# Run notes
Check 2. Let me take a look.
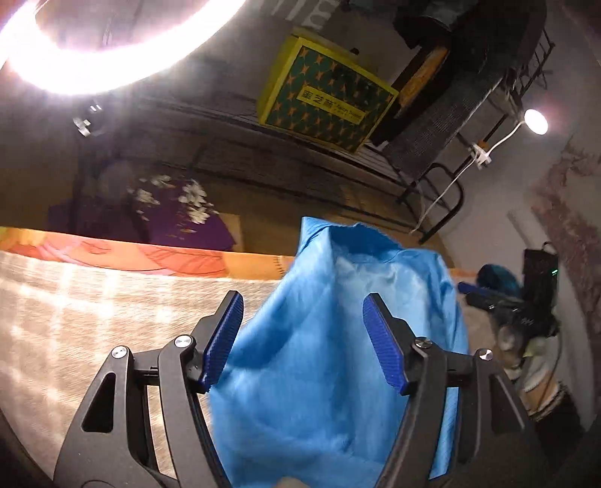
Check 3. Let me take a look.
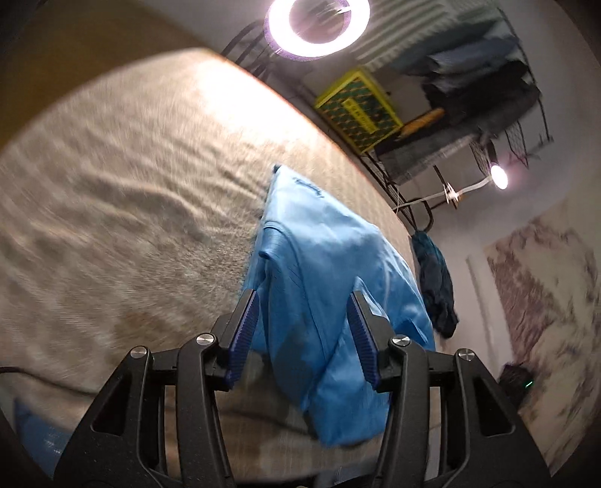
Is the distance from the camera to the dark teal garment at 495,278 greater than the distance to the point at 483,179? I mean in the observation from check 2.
nope
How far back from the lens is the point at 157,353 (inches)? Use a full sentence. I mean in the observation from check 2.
The estimated depth of the point at 157,353 from the camera is 2.7 inches.
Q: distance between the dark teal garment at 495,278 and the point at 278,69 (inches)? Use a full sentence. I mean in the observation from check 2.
The estimated distance from the point at 278,69 to the dark teal garment at 495,278 is 31.1 inches.
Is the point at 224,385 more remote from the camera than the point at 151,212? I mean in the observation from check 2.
nope
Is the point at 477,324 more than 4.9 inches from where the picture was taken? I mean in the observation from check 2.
yep
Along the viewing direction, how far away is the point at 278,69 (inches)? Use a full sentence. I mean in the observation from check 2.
The distance between the lens and the point at 278,69 is 20.3 inches.
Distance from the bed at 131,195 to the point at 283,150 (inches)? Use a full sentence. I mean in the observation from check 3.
From the point at 283,150 to the bed at 131,195 it is 10.6 inches.
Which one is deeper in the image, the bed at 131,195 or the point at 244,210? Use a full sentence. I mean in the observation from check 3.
Of the point at 244,210 and the bed at 131,195, the more remote from the camera is the point at 244,210.
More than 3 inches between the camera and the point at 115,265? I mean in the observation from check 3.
yep
